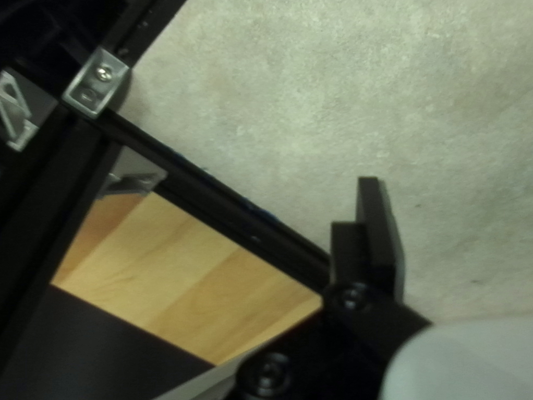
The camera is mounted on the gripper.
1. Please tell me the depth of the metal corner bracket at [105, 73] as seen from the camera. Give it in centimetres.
It's roughly 30.0 centimetres from the lens.
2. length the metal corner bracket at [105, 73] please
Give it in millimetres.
About 35 millimetres.
